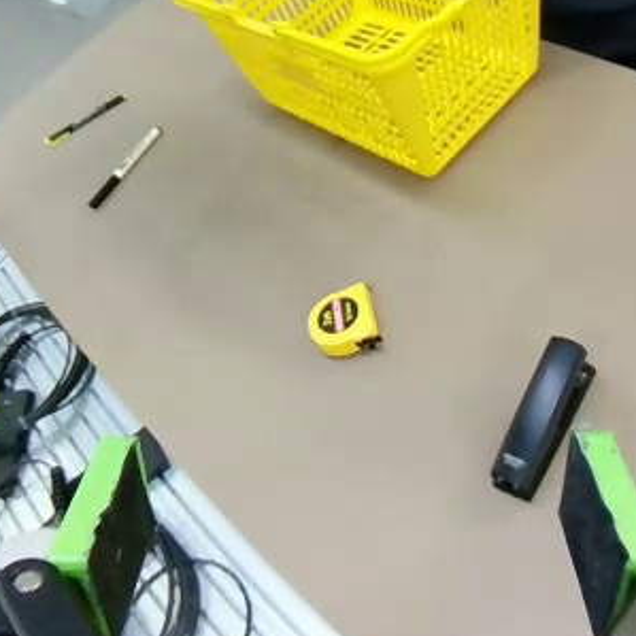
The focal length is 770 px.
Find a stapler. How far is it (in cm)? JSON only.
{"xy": [539, 417], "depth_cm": 52.1}
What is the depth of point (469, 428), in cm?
58.3
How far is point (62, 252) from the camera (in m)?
0.887
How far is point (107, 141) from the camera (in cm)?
100.8
